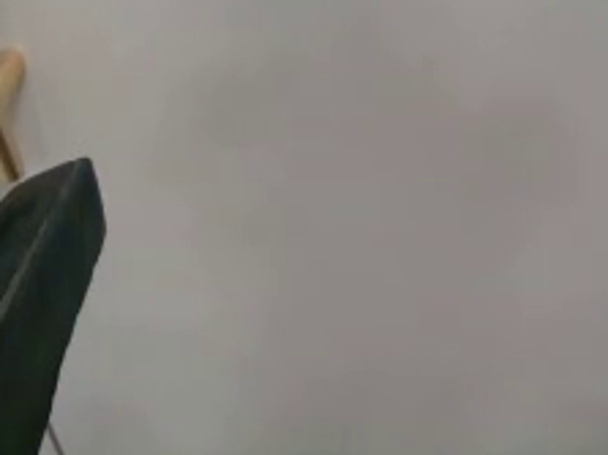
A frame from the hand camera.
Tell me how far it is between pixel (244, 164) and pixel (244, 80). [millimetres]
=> Just about 34 mm.
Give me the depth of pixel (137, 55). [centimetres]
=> It's about 27.3 cm away.
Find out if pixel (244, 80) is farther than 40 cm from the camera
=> no
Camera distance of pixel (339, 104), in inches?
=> Pixel (339, 104) sits about 11.1 in away.
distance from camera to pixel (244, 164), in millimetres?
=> Approximately 301 mm.
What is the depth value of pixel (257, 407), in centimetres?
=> Around 39.7 cm.
